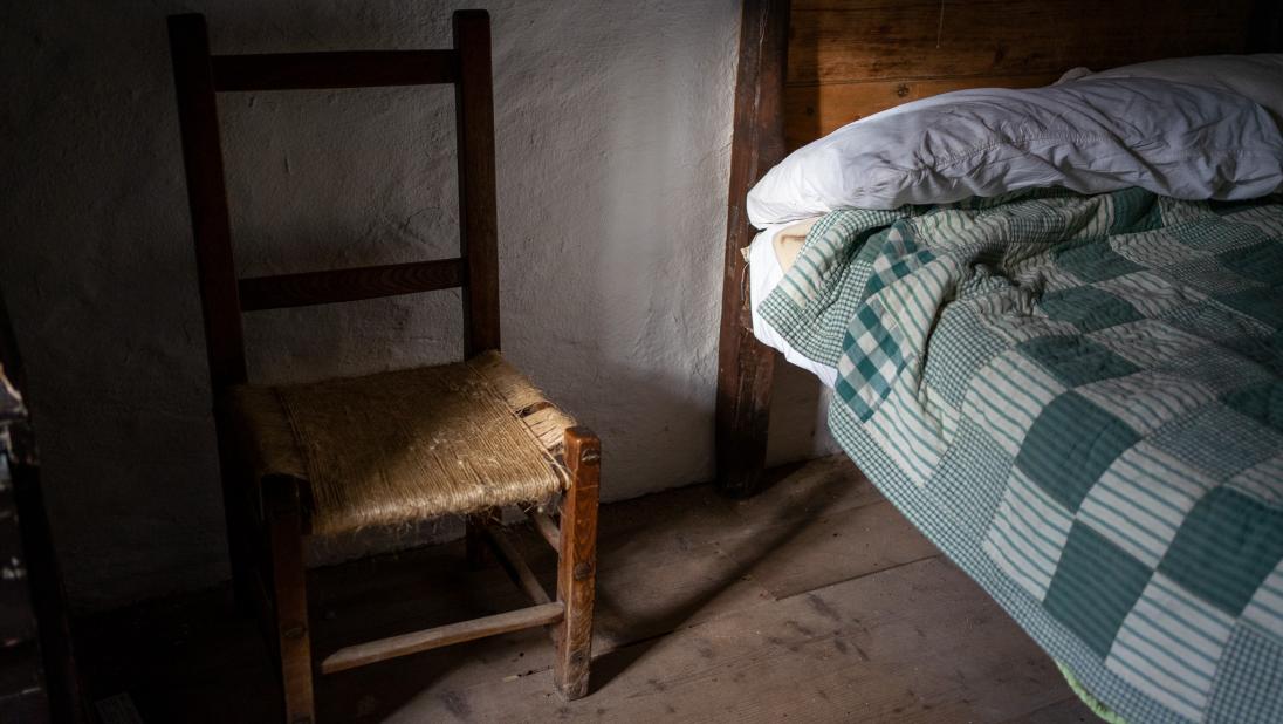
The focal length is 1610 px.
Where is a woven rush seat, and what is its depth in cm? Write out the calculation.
Position in the image: (406, 442)
Edge pixels: (242, 442), (561, 442)
Size in the image = 561 - 242 = 319 px
Physical size ≈ 39.3 cm
Distance from the camera = focal length * physical size / size in the image = 1610 * 39.3 / 319 = 198.3 cm
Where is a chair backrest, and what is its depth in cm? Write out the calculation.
Position in the image: (349, 280)
Edge pixels: (187, 185), (493, 177)
Size in the image = sqrt((493 - 187)^2 + (185 - 177)^2) = 306 px
Physical size ≈ 39.0 cm
Distance from the camera = focal length * physical size / size in the image = 1610 * 39.0 / 306 = 205.2 cm
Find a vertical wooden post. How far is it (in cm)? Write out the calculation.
Position in the image: (214, 266)
Edge pixels: (189, 14), (245, 605)
Size in the image = sqrt((245 - 189)^2 + (605 - 14)^2) = 594 px
Physical size ≈ 73.2 cm
Distance from the camera = focal length * physical size / size in the image = 1610 * 73.2 / 594 = 198.4 cm
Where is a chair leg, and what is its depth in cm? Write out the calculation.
Position in the image: (576, 564)
Edge pixels: (571, 697), (584, 428)
Size in the image = sqrt((584 - 571)^2 + (697 - 428)^2) = 269 px
Physical size ≈ 34.1 cm
Distance from the camera = focal length * physical size / size in the image = 1610 * 34.1 / 269 = 204.1 cm
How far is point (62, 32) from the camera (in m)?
1.975
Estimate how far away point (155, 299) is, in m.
2.139
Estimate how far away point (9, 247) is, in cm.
203.7
